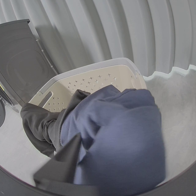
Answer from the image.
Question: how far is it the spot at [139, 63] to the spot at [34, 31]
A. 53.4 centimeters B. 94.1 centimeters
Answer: B. 94.1 centimeters

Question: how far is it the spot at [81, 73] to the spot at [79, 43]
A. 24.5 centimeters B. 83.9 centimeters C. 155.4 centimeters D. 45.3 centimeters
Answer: D. 45.3 centimeters

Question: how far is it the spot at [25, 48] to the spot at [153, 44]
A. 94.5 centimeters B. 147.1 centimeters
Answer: A. 94.5 centimeters

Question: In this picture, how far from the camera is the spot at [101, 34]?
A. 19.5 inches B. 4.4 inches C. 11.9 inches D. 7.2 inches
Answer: A. 19.5 inches

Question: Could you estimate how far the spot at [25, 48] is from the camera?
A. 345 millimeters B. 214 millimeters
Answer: A. 345 millimeters

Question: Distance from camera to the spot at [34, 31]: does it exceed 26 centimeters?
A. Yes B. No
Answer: A. Yes

